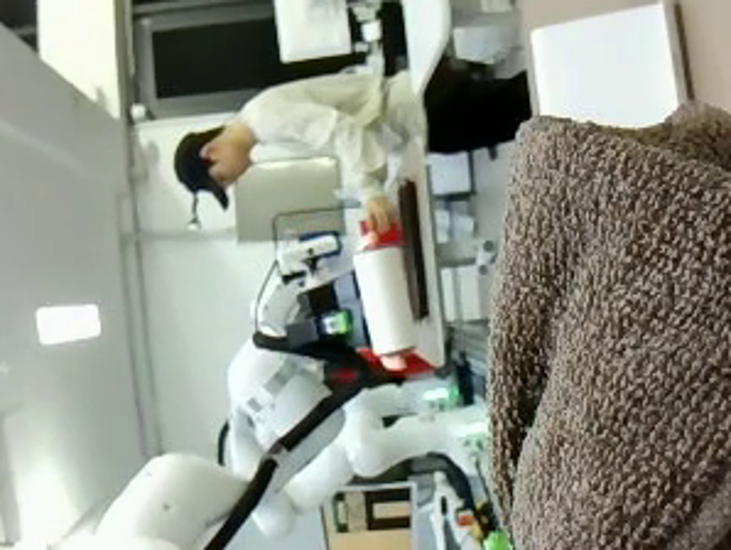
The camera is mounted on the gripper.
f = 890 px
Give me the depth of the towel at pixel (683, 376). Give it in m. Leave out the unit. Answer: 0.10
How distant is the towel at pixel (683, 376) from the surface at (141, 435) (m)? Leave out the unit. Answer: 5.94
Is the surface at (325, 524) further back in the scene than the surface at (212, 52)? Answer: no
